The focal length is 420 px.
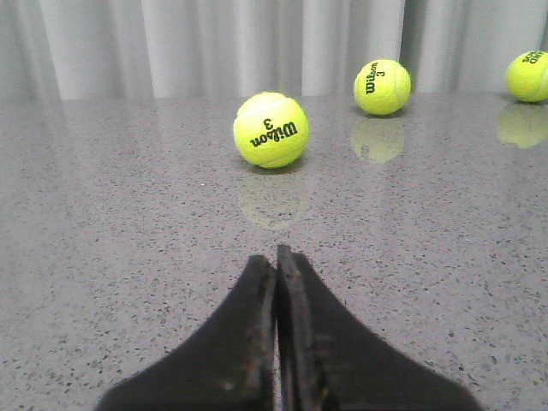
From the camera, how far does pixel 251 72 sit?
63.2cm

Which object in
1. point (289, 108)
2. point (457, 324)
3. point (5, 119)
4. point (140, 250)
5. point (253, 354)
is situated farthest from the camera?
point (5, 119)

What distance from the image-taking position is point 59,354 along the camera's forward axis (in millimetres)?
198

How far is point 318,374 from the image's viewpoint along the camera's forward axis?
0.216 feet

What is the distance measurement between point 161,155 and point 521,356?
349 mm

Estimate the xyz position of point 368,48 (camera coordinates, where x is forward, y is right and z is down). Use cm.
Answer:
(62.7, 13.9, -20.5)

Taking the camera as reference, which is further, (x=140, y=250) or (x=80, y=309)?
(x=140, y=250)

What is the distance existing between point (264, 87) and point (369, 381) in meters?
0.615

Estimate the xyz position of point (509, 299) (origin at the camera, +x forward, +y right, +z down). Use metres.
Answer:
(0.222, 0.123, 0.059)

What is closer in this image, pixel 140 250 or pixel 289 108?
pixel 140 250

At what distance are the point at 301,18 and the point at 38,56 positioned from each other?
40.3 cm

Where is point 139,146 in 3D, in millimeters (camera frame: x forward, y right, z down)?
(459, -148, -43)

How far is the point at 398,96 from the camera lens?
1.639 feet

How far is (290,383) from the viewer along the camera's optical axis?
0.089 metres

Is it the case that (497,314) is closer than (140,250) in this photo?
Yes

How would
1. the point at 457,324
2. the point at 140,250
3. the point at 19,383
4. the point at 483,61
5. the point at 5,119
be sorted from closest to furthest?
the point at 19,383, the point at 457,324, the point at 140,250, the point at 5,119, the point at 483,61

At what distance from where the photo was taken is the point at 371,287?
0.234m

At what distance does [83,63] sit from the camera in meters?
0.642

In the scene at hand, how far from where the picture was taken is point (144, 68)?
651mm

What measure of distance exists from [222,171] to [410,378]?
0.336 meters

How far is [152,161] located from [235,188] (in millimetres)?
112

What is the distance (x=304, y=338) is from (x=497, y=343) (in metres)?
0.158

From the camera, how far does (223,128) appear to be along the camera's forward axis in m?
0.514
